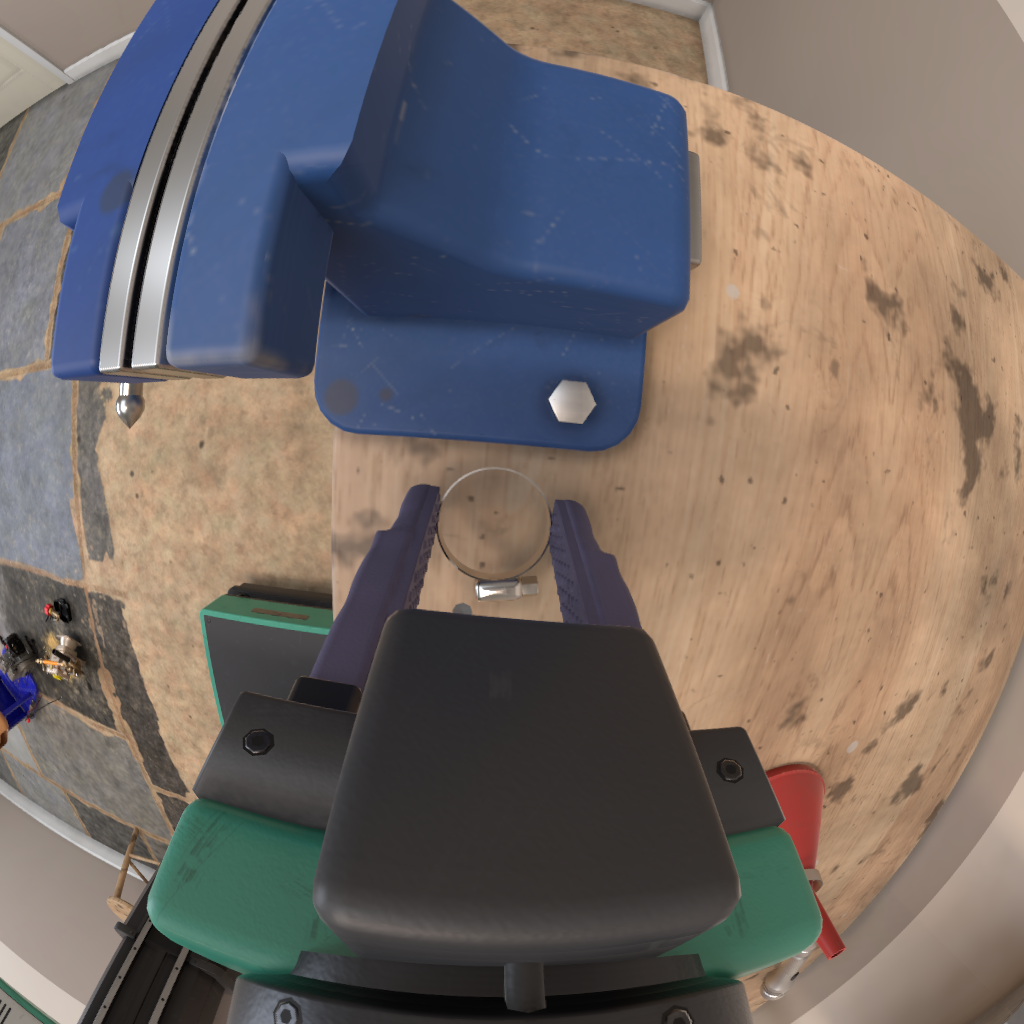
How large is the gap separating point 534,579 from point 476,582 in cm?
2.2

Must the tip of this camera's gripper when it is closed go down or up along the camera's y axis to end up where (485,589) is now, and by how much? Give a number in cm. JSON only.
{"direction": "down", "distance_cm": 2.8}

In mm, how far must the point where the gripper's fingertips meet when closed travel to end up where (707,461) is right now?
99

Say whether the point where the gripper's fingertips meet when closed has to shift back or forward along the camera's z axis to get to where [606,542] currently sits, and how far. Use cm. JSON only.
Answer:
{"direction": "forward", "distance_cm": 2.6}

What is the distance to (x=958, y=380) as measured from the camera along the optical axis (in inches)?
7.51

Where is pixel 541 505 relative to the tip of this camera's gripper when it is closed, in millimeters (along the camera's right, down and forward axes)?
(18, -3, 22)

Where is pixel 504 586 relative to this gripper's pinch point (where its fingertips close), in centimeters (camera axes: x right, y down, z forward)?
(0.3, 2.7, -0.2)

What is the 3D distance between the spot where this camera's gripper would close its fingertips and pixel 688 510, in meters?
0.089

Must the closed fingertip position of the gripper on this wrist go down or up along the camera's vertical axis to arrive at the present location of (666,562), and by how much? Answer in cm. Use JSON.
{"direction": "down", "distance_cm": 2.3}

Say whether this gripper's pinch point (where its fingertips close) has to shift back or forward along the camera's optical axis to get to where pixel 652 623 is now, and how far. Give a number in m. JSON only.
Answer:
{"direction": "forward", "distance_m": 0.035}

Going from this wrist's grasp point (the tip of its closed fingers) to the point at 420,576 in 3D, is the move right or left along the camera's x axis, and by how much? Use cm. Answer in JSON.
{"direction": "left", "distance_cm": 1.9}

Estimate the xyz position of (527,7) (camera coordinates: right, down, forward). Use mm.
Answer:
(48, -1565, 795)

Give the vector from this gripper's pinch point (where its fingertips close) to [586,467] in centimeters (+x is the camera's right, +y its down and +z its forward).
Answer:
(3.7, -1.9, 2.0)

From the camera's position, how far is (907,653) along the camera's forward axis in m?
0.225

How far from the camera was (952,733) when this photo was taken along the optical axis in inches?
10.01

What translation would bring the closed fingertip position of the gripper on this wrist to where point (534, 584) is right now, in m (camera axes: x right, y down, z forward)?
(0.015, 0.027, 0.001)

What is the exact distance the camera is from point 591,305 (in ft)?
0.404

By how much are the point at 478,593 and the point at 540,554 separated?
0.027 metres

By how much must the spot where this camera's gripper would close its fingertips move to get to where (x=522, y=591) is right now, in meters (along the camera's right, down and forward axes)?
(0.010, 0.029, 0.001)
